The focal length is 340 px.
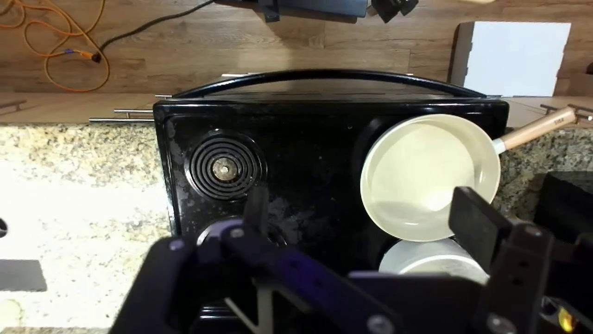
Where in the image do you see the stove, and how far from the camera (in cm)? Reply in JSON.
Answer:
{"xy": [319, 174], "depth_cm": 73.1}

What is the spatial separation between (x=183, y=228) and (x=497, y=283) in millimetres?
762

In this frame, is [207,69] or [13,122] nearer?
[13,122]

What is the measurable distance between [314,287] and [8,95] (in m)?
1.766

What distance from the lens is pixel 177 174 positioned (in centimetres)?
71.7

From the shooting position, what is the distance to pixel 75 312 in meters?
0.950

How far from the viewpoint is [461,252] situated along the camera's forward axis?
0.730 metres

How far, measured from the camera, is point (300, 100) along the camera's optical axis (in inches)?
27.37

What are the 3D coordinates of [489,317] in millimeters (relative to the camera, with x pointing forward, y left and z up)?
(72, -40, -32)

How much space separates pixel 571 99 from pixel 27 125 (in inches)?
70.05

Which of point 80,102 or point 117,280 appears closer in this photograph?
point 117,280

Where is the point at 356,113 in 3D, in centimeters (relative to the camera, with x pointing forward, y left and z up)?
(69.1, -11.8, 11.0)

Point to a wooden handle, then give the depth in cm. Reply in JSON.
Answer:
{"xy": [539, 127], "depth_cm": 67.9}

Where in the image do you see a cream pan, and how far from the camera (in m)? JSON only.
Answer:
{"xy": [417, 162], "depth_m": 0.724}

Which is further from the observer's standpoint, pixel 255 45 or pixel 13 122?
pixel 255 45

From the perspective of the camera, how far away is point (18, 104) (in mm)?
1113

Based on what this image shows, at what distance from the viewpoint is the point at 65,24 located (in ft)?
4.727

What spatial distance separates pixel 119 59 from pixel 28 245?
91.2cm

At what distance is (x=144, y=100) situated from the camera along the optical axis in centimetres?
126.4

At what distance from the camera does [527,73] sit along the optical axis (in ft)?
4.572
